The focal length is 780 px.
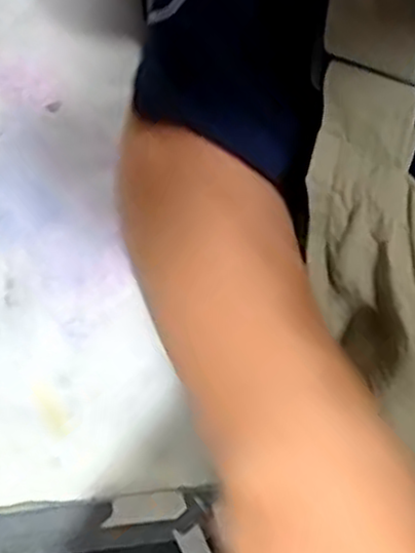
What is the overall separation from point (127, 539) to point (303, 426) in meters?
0.265

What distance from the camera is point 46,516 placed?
0.459 meters

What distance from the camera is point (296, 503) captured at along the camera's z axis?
0.689 feet

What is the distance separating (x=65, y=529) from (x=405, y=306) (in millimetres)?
290

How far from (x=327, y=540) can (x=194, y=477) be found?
0.275m

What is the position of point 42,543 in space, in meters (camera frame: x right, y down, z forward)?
(-0.094, 0.151, 0.451)

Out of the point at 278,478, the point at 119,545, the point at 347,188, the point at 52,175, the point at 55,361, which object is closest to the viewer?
the point at 278,478

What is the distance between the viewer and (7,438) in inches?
18.93

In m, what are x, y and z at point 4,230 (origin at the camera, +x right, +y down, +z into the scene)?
(-0.148, -0.033, 0.555)

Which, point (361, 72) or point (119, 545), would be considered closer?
point (361, 72)

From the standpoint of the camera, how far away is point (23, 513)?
1.507 feet

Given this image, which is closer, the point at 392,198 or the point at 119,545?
the point at 392,198

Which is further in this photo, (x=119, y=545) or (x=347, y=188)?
(x=119, y=545)

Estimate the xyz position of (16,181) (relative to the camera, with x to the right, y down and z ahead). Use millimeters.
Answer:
(-144, -72, 576)

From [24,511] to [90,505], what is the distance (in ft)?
0.128

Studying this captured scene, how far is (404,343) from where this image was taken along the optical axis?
10.02 inches

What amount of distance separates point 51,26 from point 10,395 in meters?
0.323

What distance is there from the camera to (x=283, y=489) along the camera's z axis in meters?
0.212

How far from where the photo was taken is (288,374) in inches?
9.28

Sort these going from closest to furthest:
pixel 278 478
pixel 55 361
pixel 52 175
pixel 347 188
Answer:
pixel 278 478 < pixel 347 188 < pixel 55 361 < pixel 52 175

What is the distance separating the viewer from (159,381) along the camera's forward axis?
1.634 feet

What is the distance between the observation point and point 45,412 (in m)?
0.490

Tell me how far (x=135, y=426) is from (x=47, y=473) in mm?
59
